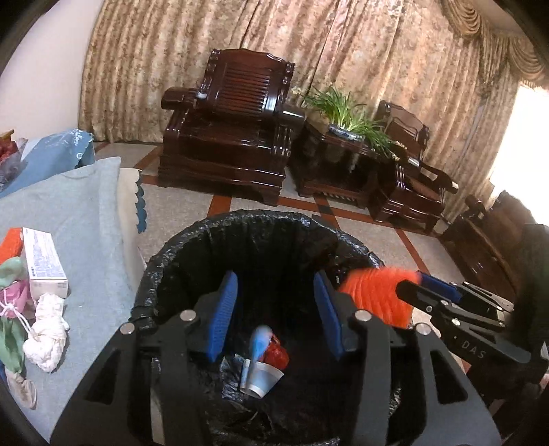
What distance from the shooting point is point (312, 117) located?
5.601ft

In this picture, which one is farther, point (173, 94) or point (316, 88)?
point (316, 88)

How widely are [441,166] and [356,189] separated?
5.462ft

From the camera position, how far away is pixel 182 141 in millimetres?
1070

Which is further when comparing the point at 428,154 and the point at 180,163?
the point at 428,154

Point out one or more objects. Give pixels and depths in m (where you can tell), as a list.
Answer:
- blurred blue tube (259, 343): 0.367 m
- trash bin (240, 240): 0.315 m
- crumpled red wrapper (276, 355): 0.374 m
- tablecloth (79, 206)
- pale blue-and-white cup (263, 379): 0.316 m

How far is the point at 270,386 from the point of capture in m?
0.311

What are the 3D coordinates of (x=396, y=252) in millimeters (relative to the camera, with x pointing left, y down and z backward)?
(-857, 193, -1327)

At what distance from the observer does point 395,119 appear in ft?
5.550

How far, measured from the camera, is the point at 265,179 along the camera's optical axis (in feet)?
4.097

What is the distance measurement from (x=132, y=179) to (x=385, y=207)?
162.8 centimetres

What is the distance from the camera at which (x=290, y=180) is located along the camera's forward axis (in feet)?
5.704

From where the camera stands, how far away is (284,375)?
1.122 feet

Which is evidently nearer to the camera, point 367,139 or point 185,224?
point 185,224

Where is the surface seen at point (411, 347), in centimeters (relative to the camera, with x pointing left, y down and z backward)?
(-5.2, 4.7, -5.9)

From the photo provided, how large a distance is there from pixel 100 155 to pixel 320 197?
2019 mm

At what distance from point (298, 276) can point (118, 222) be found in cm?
30.8

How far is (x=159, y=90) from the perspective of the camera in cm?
147.2
